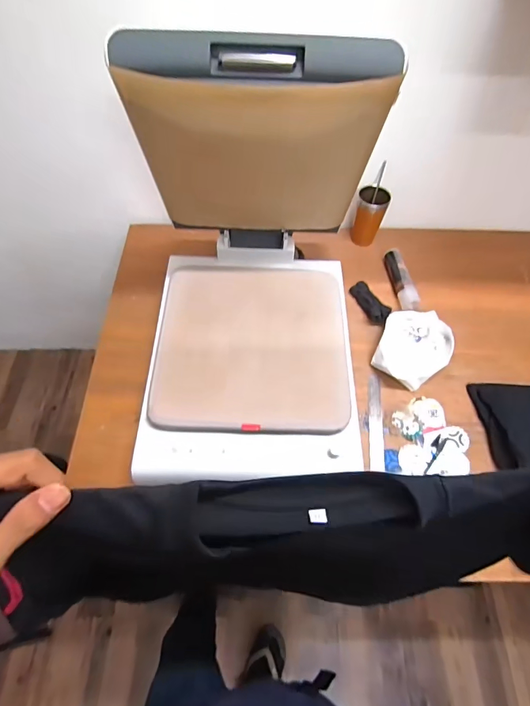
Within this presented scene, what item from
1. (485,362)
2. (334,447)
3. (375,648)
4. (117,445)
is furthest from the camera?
(375,648)

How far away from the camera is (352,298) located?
103.3 cm

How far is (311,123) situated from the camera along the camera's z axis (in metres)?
0.66

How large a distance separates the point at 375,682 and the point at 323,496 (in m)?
1.38

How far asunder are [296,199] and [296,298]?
0.21m

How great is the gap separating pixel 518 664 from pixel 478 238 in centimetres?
136.5

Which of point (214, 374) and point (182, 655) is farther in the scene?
point (182, 655)

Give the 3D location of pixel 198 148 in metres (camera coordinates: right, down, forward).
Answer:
(-0.116, -0.357, 0.702)

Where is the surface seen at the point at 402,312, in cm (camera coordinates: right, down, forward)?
(34.6, -10.2, 101.0)

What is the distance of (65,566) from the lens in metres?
0.86

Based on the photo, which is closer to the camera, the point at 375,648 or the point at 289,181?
the point at 289,181

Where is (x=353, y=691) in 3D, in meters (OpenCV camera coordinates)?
(0.275, 1.051, 1.246)

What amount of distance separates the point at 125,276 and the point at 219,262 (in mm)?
259

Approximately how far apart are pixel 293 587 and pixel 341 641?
827mm

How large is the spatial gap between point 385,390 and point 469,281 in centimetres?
46.9

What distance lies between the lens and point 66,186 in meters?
1.89

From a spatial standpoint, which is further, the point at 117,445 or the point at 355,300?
the point at 355,300

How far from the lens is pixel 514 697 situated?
4.136 ft

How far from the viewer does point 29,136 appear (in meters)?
1.72

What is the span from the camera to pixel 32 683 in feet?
4.03

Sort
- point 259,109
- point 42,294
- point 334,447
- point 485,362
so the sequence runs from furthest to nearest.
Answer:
point 42,294, point 485,362, point 334,447, point 259,109

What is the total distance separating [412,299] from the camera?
1.00 meters

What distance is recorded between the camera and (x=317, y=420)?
768 millimetres
